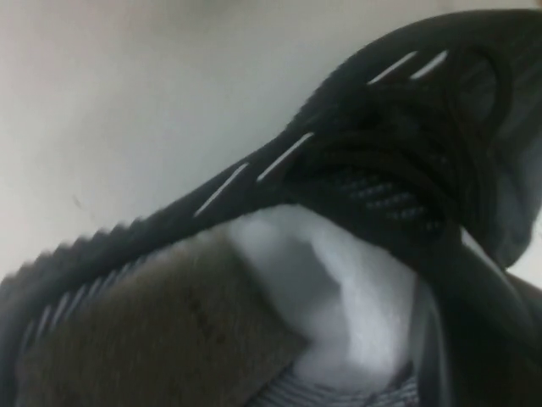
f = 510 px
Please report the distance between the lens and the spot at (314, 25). 9.7 in.
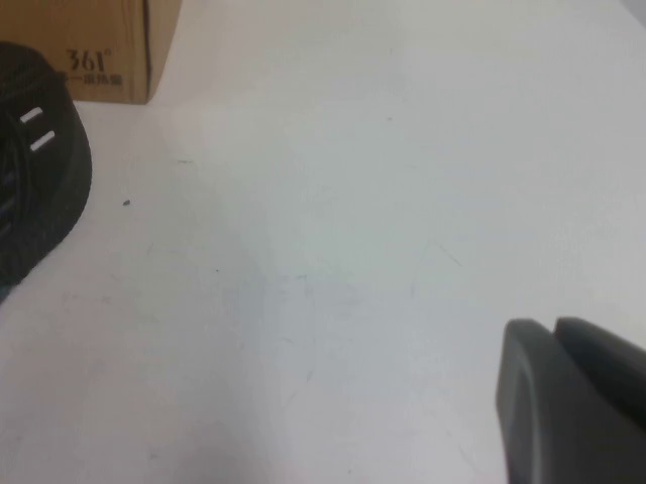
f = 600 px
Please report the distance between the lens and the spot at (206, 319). 8.9 in.
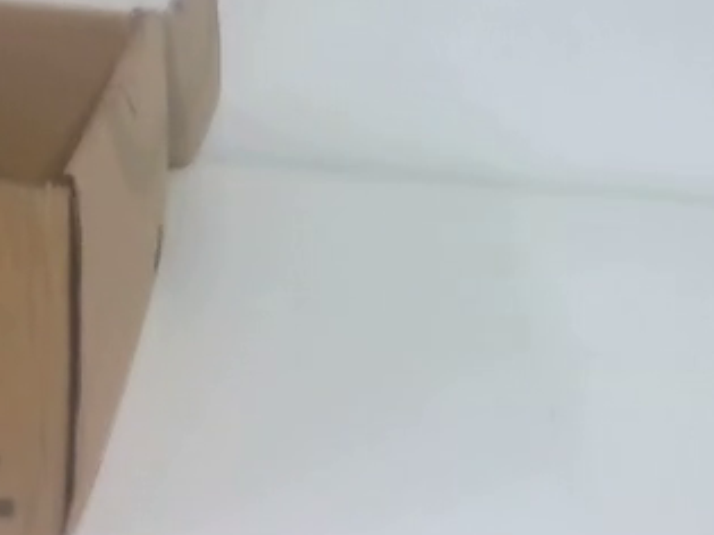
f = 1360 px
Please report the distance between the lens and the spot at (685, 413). 19.6 in.
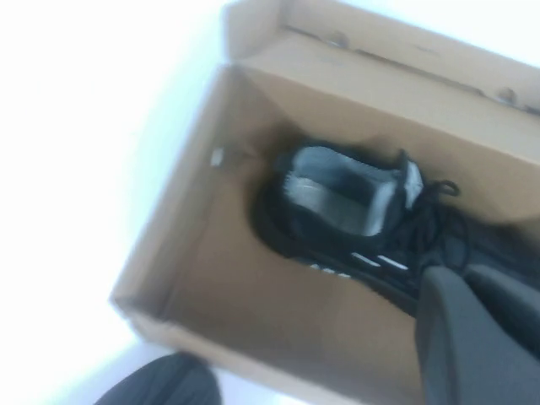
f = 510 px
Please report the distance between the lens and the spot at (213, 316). 16.9 in.
